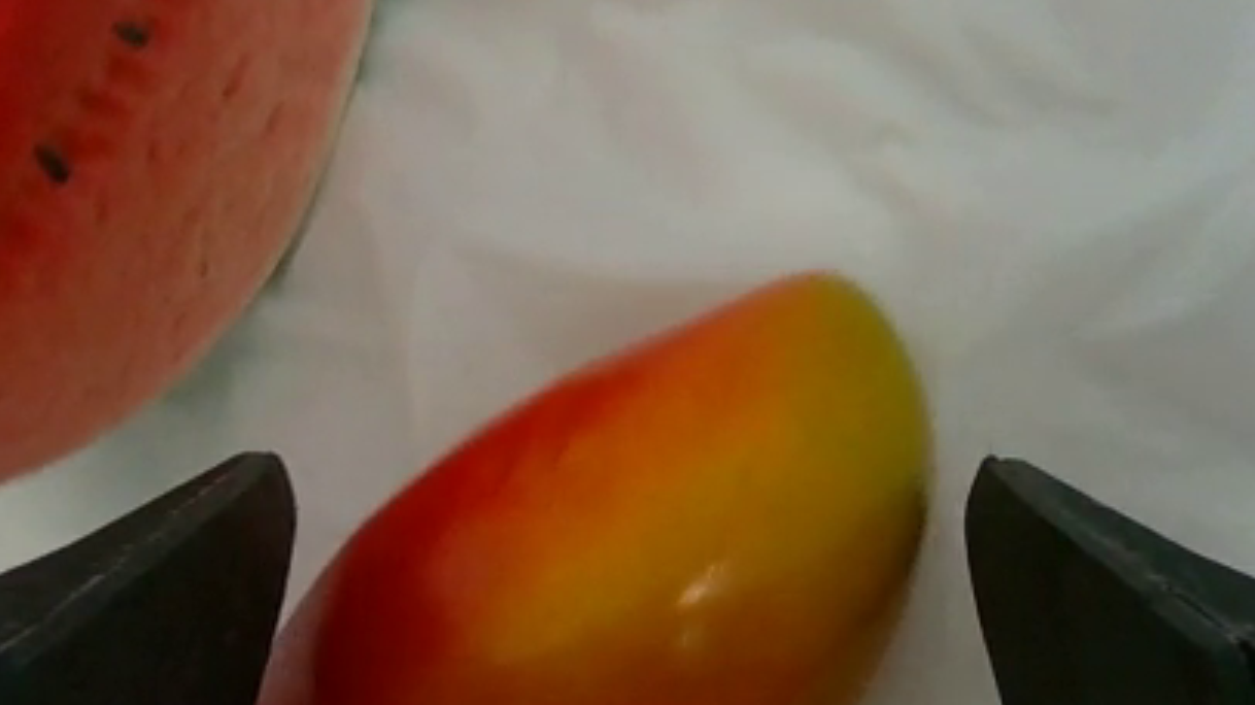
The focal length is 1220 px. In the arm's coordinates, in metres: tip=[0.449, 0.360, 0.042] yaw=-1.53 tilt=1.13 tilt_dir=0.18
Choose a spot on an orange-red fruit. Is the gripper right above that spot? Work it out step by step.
Orange-red fruit: at (576, 663)
Spot straight below the gripper: (626, 484)
Offset right in the picture ≈ 0.001 m
Offset up in the picture ≈ -0.021 m
Picture right, in the arm's axes = (cos(yaw), sin(yaw)) = (cos(-1.53), sin(-1.53)) = (0.041, -0.999)
Picture up, in the arm's axes = (-sin(yaw), cos(yaw)) = (0.999, 0.041)
Move = offset right × picture right + offset up × picture up = 0.001 × (0.041, -0.999) + (-0.021) × (0.999, 0.041) = (-0.021, -0.002) m
Target = tip + move = (0.449, 0.360) + (-0.021, -0.002) = (0.428, 0.358) m
Distance to move = √((-0.021)² + (-0.002)²) = 0.021 m
Lined up (within 0.02 m)? 0.021 ≥ 0.02, so no
